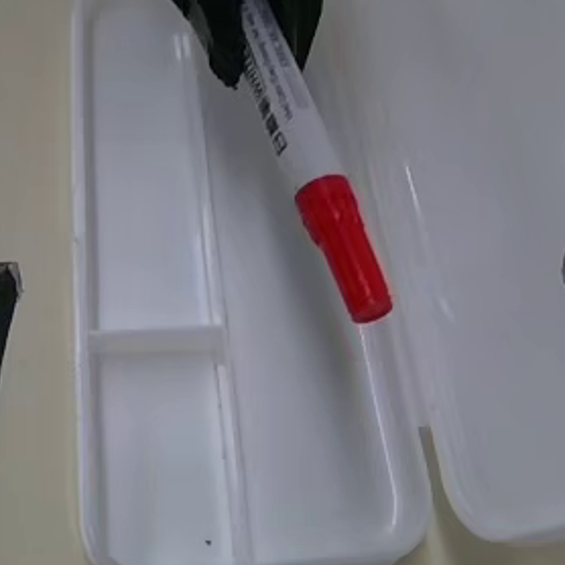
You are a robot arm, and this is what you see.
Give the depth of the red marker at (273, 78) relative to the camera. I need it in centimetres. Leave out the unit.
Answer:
19.4
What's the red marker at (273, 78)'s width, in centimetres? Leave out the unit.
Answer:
1.4
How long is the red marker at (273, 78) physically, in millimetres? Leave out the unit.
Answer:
84
